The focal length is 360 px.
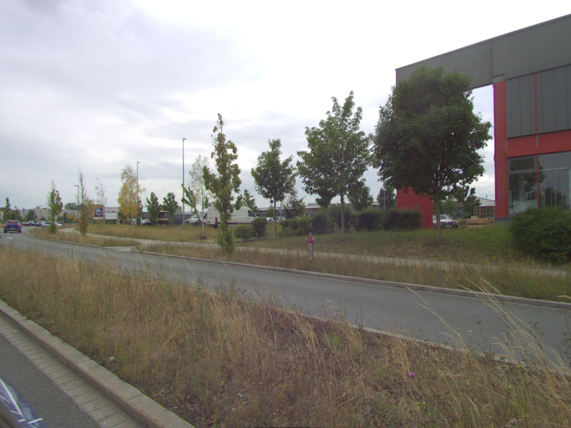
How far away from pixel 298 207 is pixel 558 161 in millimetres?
19897

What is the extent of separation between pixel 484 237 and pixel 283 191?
11.6 m

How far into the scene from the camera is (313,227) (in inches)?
1011

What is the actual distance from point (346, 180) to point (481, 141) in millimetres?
6444

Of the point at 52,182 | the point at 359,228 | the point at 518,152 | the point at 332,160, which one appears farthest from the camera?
the point at 52,182

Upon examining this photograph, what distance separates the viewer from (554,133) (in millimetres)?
19171

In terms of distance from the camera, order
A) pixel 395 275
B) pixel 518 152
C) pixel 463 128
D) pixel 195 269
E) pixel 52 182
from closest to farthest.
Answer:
1. pixel 395 275
2. pixel 195 269
3. pixel 463 128
4. pixel 518 152
5. pixel 52 182

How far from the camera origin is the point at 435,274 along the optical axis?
9.32 metres

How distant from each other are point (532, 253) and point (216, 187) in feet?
42.0

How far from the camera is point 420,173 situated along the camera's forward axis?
50.1 ft

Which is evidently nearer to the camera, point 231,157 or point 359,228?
point 231,157

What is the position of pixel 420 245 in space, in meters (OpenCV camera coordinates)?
(6.25, 1.40, 16.49)

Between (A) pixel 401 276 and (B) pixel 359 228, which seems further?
(B) pixel 359 228

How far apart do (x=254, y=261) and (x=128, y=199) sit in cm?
2944

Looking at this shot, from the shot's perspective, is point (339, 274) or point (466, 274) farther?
point (339, 274)

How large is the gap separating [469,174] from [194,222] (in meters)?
33.7

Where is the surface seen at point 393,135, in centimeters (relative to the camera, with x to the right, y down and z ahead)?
(486, -341, 1592)

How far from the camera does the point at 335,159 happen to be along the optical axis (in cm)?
1830

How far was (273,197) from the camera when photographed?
2323 cm

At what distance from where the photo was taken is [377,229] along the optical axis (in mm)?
24171

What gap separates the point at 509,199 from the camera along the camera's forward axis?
20.6 meters

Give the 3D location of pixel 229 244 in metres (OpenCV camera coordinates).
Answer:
(-2.46, 1.30, 15.58)

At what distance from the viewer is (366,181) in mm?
20713
